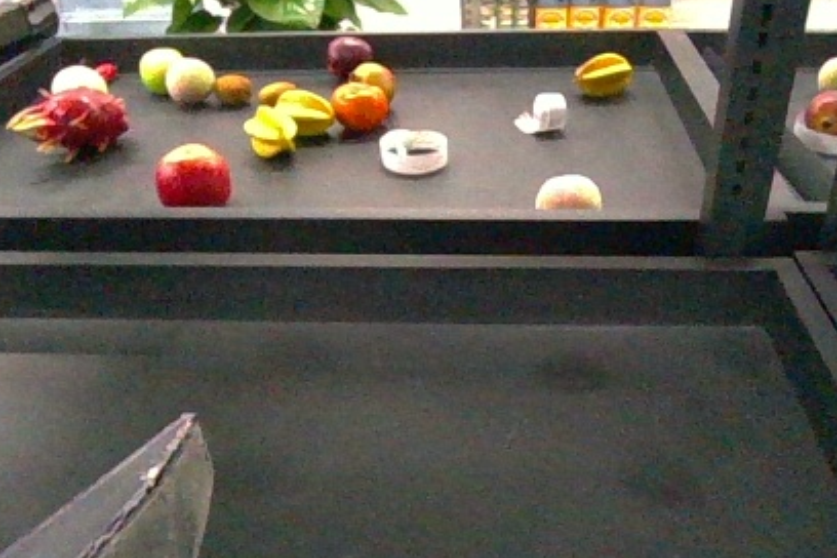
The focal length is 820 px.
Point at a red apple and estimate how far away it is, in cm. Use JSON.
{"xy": [193, 175], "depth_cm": 112.1}
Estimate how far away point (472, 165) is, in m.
1.276
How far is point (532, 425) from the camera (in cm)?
75.4
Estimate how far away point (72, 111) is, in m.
1.313
